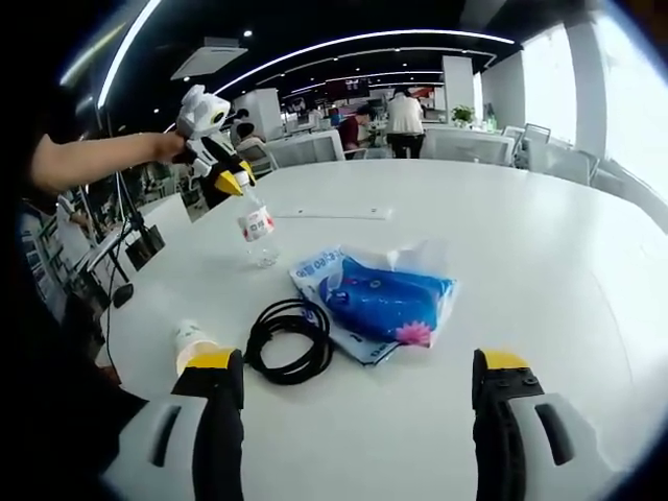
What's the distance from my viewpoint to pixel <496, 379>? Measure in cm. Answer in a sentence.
The estimated depth of pixel <496, 379> from the camera is 6.4 cm.
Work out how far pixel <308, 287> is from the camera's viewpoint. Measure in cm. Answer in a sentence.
The distance from the camera to pixel <308, 287> is 33.1 cm.
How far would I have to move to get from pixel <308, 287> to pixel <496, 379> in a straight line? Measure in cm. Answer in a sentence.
Taking depth into account, pixel <308, 287> and pixel <496, 379> are 29.4 cm apart.
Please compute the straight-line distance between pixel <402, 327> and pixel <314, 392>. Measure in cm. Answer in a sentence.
A straight line from pixel <402, 327> to pixel <314, 392> would be 12.3 cm long.
